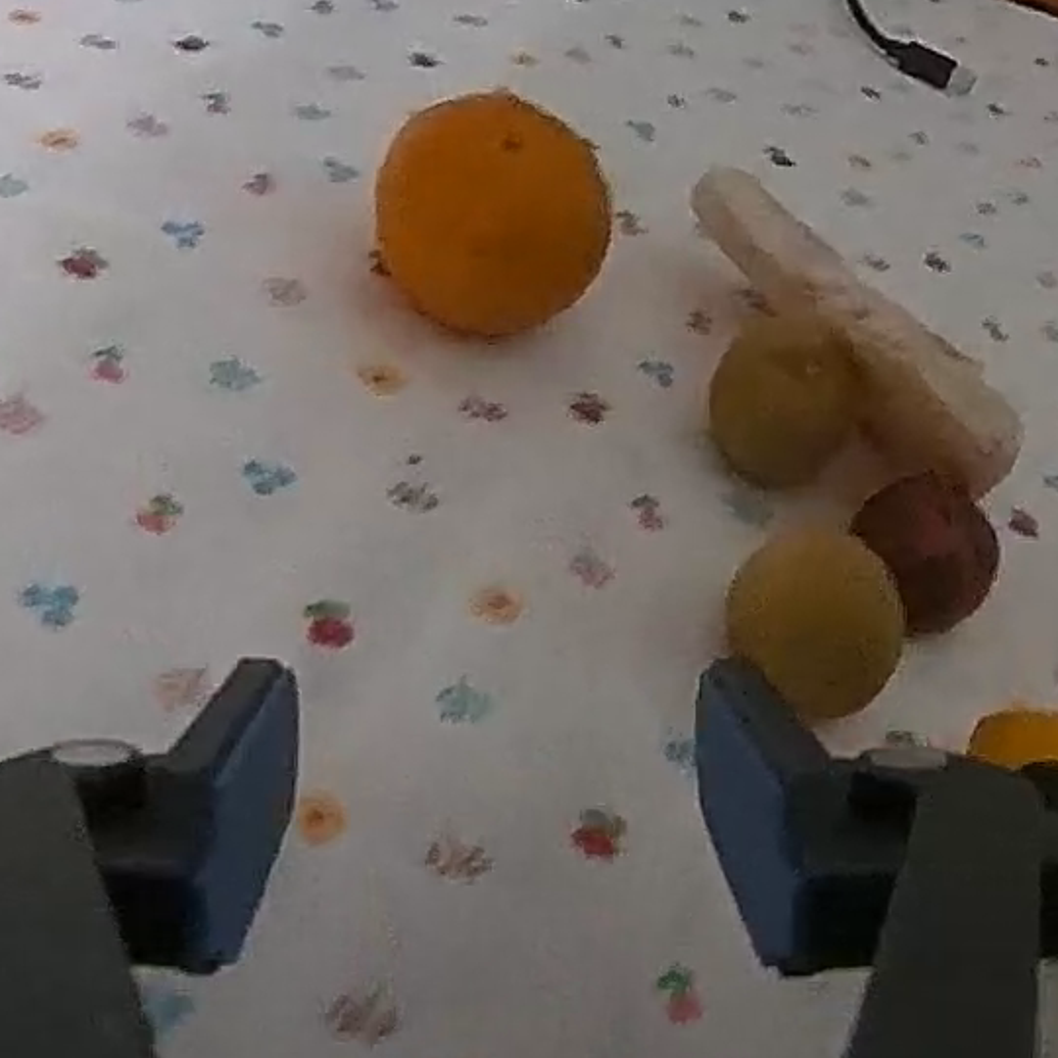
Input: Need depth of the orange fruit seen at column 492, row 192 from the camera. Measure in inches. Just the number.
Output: 9.6
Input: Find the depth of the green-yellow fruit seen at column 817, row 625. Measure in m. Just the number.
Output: 0.204
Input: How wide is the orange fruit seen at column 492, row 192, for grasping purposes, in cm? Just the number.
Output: 4.1
